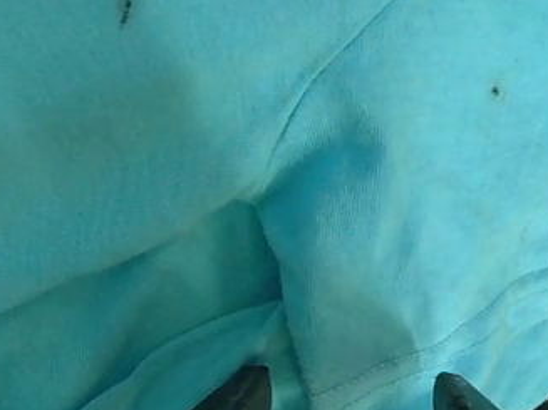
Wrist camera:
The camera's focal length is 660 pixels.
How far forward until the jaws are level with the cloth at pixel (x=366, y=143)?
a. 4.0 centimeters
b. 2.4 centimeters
b
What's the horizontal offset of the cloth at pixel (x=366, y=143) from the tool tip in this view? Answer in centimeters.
Right 0.3 centimeters.
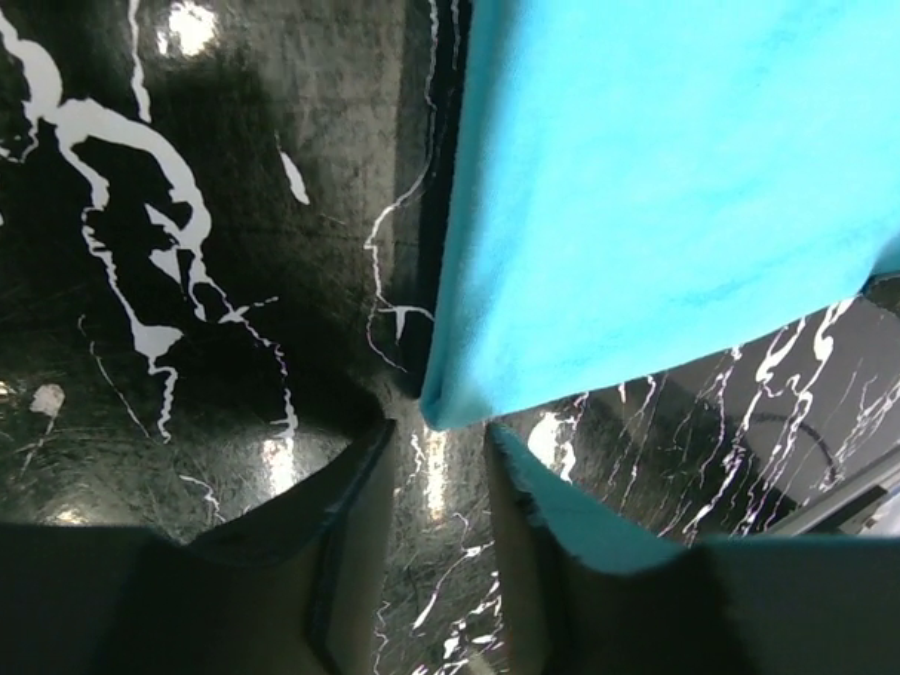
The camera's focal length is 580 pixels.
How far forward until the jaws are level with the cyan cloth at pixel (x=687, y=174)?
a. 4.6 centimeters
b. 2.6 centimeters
a
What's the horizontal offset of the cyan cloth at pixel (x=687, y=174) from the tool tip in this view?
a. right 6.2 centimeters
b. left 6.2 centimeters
a
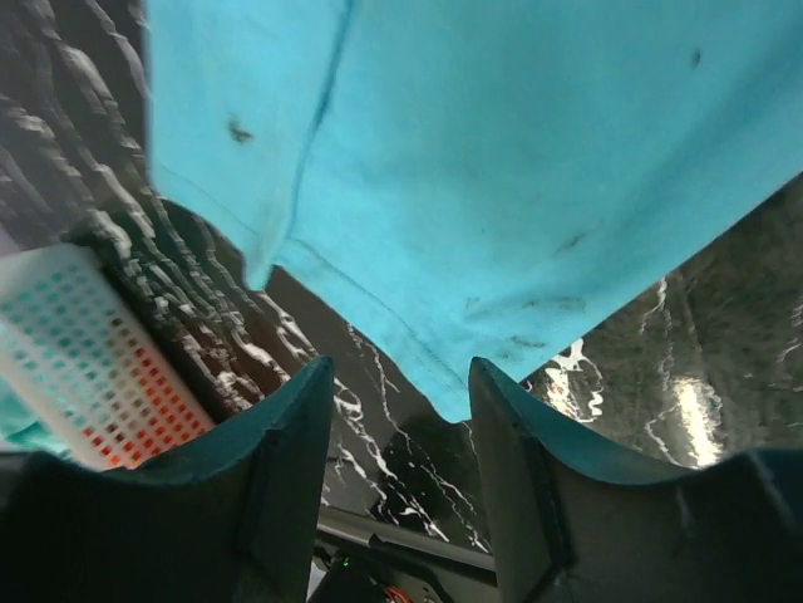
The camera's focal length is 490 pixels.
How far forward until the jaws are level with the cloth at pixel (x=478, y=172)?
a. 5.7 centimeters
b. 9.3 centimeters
a
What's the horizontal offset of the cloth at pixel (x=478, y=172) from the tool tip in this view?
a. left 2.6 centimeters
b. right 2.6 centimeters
b
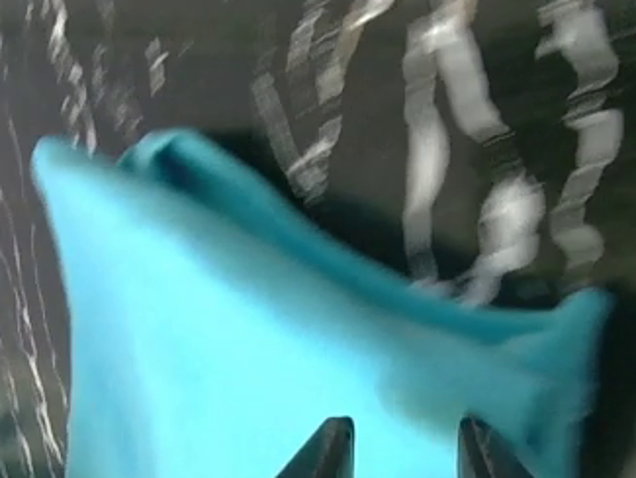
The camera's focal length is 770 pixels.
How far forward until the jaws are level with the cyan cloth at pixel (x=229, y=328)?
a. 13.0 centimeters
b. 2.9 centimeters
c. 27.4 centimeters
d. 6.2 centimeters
d
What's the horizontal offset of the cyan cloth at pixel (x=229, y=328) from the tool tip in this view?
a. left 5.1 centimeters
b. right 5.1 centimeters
a
